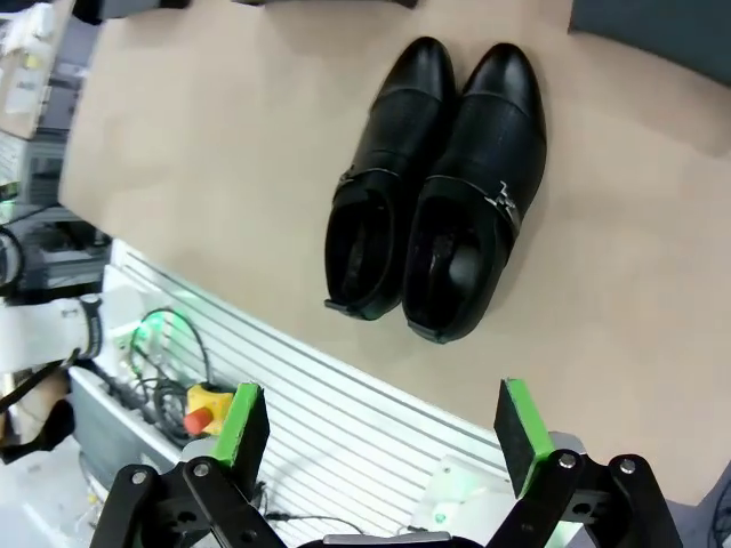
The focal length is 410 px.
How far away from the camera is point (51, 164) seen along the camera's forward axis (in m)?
1.335

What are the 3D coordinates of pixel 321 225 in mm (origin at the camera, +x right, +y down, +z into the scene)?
(-48, -61, 439)

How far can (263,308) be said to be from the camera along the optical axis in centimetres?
48.2

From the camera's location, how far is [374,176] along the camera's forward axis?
30.8 centimetres

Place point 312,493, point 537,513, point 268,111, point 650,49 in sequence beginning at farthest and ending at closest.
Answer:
1. point 312,493
2. point 268,111
3. point 650,49
4. point 537,513

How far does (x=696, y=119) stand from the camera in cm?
26.9

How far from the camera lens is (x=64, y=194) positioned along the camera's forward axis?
0.695 m

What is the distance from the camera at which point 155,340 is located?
0.770 m

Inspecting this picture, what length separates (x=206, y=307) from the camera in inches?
28.05

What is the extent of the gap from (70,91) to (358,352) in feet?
5.649

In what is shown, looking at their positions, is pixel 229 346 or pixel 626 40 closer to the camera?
pixel 626 40

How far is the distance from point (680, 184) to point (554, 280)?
152 millimetres

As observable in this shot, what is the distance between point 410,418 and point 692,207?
0.446 metres

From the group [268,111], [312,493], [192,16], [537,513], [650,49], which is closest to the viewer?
[537,513]

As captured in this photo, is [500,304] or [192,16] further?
[192,16]

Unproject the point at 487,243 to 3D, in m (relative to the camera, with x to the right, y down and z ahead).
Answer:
(0.088, -0.028, 0.291)

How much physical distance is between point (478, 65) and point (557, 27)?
0.328 ft

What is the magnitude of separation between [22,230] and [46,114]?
1.588ft

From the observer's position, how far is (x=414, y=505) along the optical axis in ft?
1.877

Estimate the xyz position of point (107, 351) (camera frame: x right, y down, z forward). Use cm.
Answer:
(-51.9, 13.8, 70.7)

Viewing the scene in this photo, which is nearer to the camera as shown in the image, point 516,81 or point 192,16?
point 516,81

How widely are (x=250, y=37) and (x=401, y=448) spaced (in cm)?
61.3

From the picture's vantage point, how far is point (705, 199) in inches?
10.84
